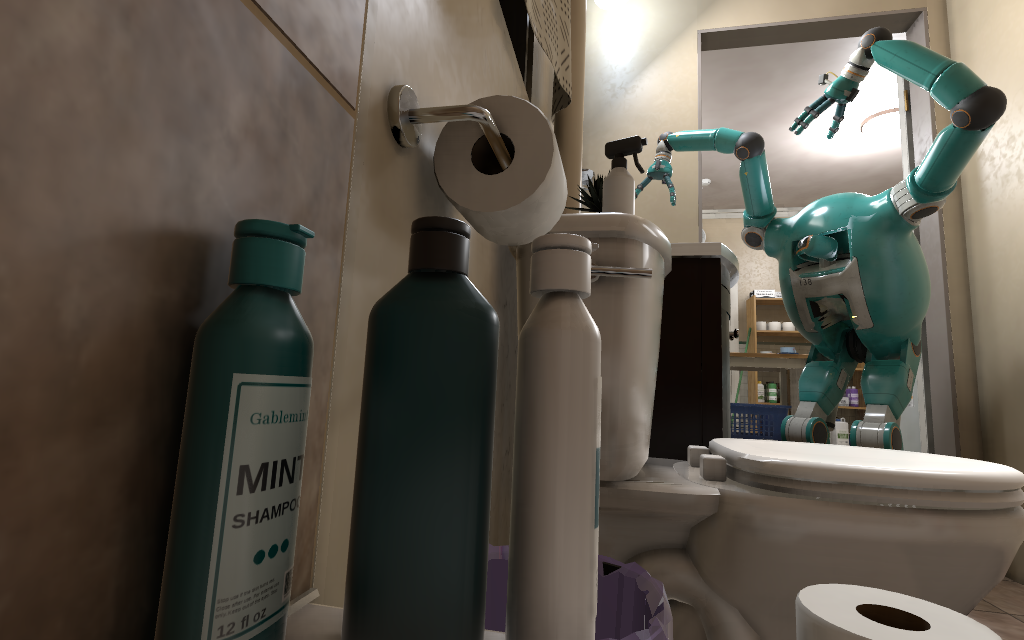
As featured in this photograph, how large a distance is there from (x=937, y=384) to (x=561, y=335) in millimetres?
2207

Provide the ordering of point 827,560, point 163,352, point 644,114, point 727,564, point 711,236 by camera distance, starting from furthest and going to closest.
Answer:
point 711,236 > point 644,114 > point 727,564 > point 827,560 > point 163,352

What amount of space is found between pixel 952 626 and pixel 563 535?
302 mm

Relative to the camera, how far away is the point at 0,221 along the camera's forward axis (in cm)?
14.3

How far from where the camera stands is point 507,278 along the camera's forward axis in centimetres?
81.8

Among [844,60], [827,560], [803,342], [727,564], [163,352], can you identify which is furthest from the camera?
[803,342]

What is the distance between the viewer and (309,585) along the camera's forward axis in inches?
11.42

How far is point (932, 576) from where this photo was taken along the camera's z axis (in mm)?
612

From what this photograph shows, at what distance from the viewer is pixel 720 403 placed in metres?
1.210

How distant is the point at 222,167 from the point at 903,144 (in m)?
2.597

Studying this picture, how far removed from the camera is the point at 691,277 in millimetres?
1266

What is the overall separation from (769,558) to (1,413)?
2.455ft

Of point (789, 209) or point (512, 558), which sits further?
point (789, 209)

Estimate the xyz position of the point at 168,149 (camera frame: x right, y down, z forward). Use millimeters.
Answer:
(-134, -67, 195)

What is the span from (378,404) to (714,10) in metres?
2.480

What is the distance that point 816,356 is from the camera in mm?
1735

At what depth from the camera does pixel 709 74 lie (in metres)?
3.345

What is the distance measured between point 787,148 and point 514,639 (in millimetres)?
4958

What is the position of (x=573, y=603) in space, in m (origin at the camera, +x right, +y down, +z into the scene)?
(0.026, 0.119, 0.210)

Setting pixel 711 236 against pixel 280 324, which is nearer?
pixel 280 324

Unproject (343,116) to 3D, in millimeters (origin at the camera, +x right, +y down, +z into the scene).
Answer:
(-107, -129, 317)

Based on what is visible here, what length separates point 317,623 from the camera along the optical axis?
25.8cm

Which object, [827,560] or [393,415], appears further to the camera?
[827,560]
